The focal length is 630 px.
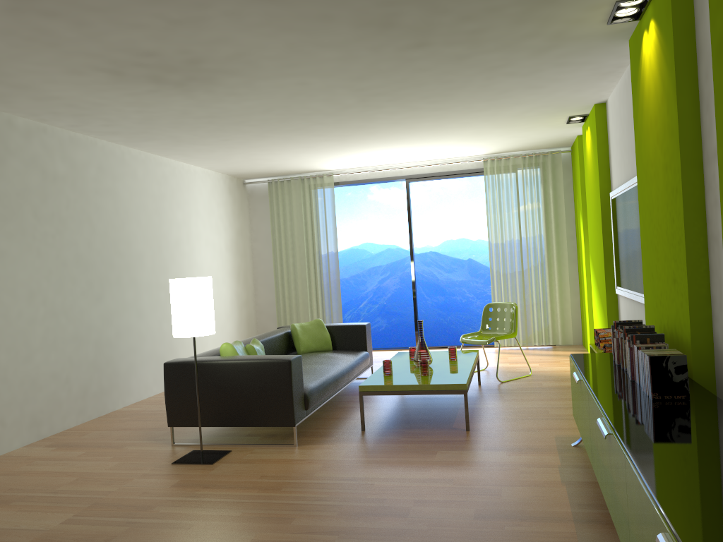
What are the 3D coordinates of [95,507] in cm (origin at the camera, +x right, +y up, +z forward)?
(-148, -132, 349)

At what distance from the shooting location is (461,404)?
5386 millimetres

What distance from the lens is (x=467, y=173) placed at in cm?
867

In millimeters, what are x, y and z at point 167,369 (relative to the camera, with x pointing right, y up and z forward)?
(-1437, -730, 4642)

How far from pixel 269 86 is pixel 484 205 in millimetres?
10628

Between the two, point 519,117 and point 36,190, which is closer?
point 36,190

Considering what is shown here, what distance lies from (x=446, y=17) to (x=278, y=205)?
19.4 feet

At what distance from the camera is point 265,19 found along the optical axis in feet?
11.3

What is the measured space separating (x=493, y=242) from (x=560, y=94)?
10.6 feet

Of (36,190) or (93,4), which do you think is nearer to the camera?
(93,4)

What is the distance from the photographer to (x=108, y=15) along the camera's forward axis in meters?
3.26

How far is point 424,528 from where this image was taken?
9.67 ft

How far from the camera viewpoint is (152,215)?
6895mm

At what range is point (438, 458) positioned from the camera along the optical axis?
13.0 feet

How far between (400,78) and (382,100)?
0.61 meters

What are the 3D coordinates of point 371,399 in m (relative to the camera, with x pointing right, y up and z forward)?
(0.09, -1.20, 5.84)

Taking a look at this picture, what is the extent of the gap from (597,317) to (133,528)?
512 centimetres

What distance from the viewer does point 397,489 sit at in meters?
3.47

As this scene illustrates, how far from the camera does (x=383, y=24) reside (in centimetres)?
362

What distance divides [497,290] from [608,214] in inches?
107

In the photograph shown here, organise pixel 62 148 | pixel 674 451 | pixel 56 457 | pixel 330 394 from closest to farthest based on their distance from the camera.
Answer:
pixel 674 451
pixel 56 457
pixel 330 394
pixel 62 148

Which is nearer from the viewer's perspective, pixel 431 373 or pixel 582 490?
pixel 582 490

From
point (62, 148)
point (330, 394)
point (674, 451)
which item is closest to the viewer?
point (674, 451)
